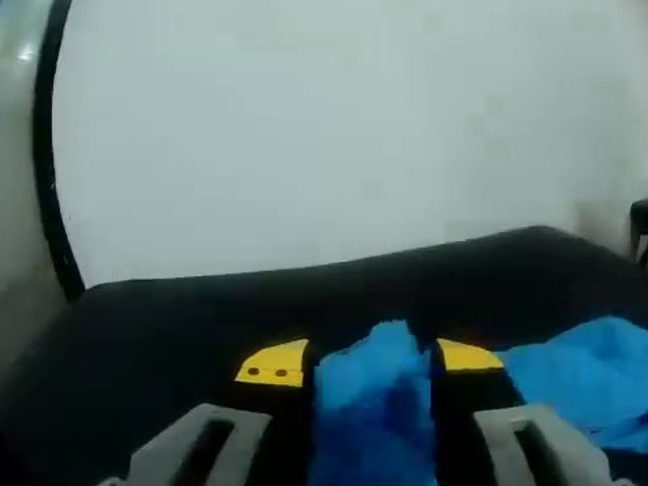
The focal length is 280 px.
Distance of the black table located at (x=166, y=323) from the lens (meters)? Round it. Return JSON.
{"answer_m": 0.38}
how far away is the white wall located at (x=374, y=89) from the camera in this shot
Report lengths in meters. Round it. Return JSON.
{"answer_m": 0.44}
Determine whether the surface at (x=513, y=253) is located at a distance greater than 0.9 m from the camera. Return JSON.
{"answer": false}
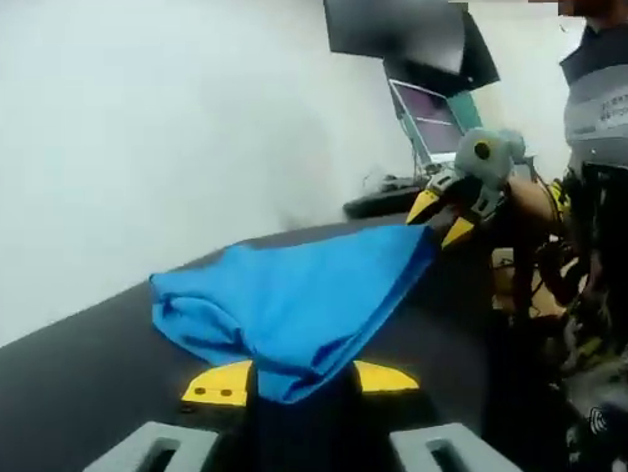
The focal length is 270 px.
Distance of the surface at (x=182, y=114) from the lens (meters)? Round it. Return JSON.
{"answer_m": 0.71}
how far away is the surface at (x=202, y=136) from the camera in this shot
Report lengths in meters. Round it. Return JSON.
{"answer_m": 0.77}
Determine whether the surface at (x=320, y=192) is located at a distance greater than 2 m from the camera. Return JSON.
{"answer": false}
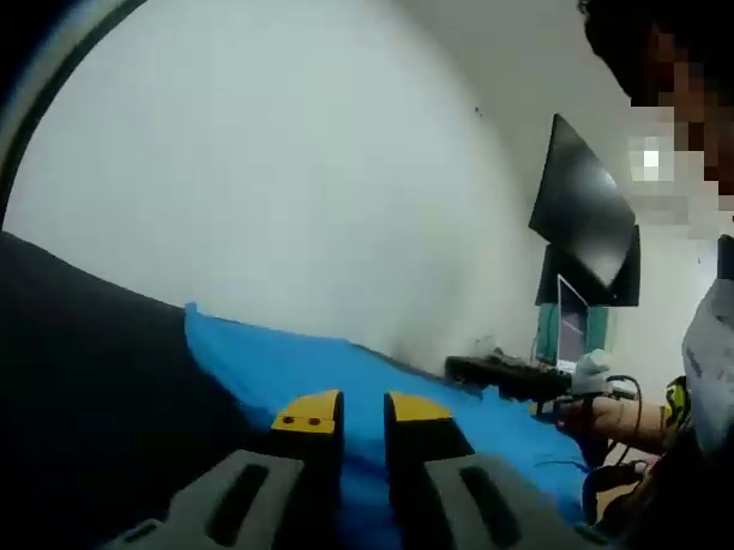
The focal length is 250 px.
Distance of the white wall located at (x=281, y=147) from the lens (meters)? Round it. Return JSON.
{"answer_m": 0.59}
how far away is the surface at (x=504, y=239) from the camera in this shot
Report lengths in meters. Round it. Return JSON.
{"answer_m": 1.62}
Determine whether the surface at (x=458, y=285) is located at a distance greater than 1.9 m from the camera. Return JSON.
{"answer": false}
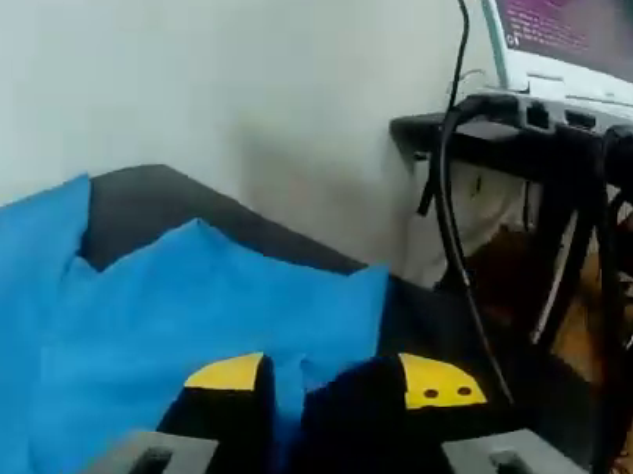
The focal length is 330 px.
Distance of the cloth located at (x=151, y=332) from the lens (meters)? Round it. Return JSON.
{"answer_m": 0.14}
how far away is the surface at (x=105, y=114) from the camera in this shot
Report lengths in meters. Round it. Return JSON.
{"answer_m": 0.50}
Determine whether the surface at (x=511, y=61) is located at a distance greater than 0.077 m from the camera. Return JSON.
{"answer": true}
